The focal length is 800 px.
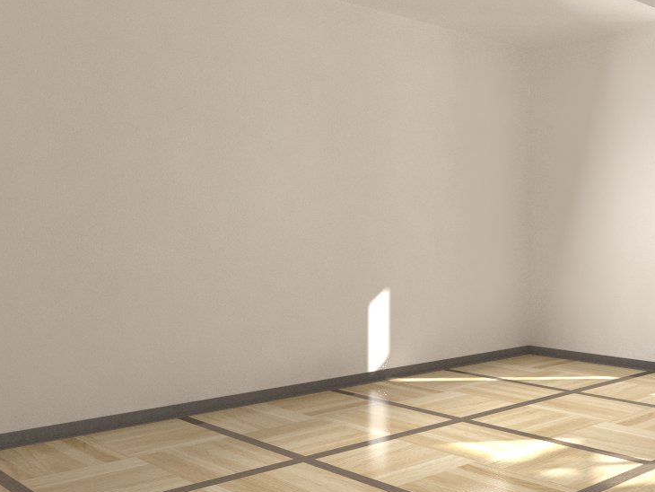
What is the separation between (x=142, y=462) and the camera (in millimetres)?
3256

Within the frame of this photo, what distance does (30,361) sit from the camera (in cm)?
356

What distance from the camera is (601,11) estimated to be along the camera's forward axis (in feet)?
15.9

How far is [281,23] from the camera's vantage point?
4.42m

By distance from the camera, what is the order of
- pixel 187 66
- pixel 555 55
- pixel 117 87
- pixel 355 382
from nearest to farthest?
pixel 117 87 → pixel 187 66 → pixel 355 382 → pixel 555 55

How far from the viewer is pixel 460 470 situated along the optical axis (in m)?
3.12

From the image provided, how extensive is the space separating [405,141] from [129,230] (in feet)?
6.53

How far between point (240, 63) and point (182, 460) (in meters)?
2.08

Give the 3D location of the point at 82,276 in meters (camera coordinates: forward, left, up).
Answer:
(3.70, 1.13, -0.14)

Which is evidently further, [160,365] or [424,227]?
[424,227]

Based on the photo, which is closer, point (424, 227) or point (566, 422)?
point (566, 422)

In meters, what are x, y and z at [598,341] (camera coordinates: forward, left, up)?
(5.56, -1.91, -0.67)

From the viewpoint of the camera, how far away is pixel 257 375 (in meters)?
4.36

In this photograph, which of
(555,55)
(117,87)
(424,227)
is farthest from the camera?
(555,55)

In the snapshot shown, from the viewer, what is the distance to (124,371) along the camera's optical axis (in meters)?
3.85

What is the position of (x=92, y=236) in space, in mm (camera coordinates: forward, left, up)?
(3732, 1087, 45)

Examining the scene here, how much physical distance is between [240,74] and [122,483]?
7.24ft

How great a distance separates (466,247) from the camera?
5502mm

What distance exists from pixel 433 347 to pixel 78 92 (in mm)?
2826

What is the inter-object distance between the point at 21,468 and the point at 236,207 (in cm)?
166

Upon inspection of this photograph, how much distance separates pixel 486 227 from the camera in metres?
5.65

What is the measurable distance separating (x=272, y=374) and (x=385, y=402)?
0.64 meters

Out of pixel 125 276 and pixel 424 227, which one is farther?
pixel 424 227
